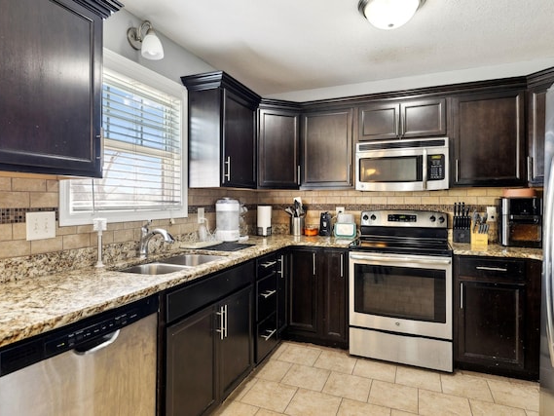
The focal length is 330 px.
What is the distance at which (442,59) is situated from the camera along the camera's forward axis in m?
2.83

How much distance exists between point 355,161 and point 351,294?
1.23 meters

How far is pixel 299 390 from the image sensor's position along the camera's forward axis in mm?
2287

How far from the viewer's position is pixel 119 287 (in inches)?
56.9

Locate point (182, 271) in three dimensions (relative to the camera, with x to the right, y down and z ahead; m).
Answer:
(-0.51, 0.34, 1.77)

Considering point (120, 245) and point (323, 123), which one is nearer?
point (120, 245)

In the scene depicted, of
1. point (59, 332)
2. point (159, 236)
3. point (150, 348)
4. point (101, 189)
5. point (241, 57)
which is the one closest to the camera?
point (59, 332)

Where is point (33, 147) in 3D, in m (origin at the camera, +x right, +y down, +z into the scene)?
(-0.92, -0.23, 1.25)

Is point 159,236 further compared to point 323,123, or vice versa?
point 323,123

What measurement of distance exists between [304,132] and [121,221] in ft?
6.46

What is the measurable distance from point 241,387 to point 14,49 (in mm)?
2264

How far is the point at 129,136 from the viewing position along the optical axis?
2.17 metres

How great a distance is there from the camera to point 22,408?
40.0 inches

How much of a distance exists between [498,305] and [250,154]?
7.72ft

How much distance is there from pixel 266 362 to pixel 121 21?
8.73 ft

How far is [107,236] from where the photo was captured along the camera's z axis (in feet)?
6.55

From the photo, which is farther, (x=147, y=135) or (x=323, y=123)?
(x=323, y=123)

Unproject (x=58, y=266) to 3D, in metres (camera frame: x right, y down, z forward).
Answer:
(-1.12, 0.30, 1.70)

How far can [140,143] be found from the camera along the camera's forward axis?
2255mm

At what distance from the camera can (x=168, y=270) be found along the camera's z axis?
2.12 meters

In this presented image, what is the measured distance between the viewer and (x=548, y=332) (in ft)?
4.83

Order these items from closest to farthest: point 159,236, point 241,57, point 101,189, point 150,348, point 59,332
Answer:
point 59,332 < point 150,348 < point 101,189 < point 159,236 < point 241,57

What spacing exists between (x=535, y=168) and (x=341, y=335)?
2.05m
